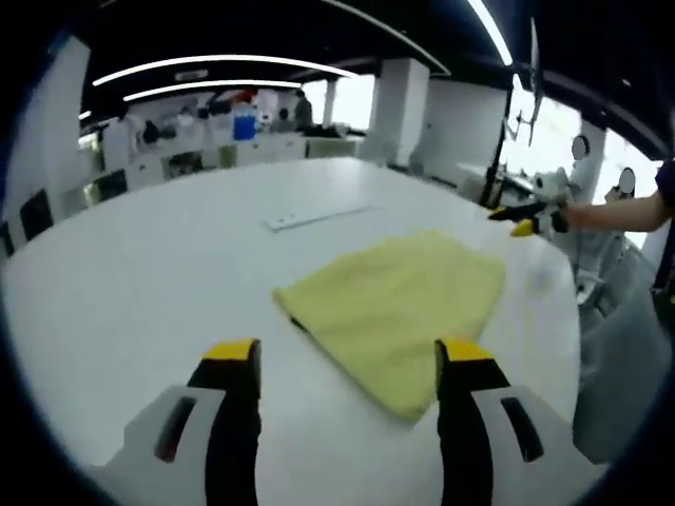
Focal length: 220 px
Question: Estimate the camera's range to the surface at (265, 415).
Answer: Depth: 13.8 centimeters.

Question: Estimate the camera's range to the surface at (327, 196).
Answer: Depth: 59.3 centimeters.

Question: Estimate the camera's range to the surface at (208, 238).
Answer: Depth: 35.2 centimeters.

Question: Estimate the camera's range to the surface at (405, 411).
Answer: Depth: 15.4 centimeters.

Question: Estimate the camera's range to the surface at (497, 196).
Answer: Depth: 173.6 centimeters.

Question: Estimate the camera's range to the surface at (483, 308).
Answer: Depth: 27.4 centimeters.

